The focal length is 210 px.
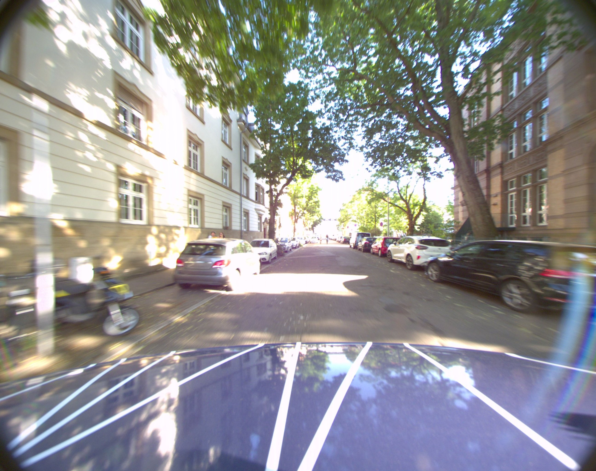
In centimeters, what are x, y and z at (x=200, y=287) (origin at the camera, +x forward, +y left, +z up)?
(564, 265, -134)

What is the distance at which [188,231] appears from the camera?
10835mm

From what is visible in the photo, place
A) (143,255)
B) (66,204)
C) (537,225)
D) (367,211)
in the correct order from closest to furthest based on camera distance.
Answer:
(66,204) < (143,255) < (537,225) < (367,211)

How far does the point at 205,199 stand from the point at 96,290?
10035 mm

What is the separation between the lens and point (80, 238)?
5982 mm

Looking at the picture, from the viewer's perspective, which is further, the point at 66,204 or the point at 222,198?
the point at 222,198

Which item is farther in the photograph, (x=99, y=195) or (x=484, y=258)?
(x=99, y=195)

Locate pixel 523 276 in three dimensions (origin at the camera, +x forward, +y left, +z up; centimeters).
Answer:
(408, -438, -76)

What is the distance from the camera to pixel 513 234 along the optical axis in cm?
1478

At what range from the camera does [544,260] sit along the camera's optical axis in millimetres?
3942

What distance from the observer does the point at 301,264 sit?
38.7 feet

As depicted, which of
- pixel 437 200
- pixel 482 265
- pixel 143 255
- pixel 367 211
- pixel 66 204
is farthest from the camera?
pixel 437 200

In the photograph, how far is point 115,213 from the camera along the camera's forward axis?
7.10 metres

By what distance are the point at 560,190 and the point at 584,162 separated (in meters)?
1.92

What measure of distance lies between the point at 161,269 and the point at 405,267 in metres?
11.3

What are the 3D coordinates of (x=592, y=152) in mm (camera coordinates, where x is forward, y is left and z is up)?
(9463, -13254, 3872)

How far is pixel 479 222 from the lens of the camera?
1098cm

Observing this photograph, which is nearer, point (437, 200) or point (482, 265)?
point (482, 265)

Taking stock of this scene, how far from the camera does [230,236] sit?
15.8 meters

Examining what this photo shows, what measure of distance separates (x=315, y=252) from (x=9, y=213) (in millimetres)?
15819

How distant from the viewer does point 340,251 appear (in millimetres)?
20020

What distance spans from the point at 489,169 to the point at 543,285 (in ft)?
60.2

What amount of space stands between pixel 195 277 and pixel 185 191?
6.75m
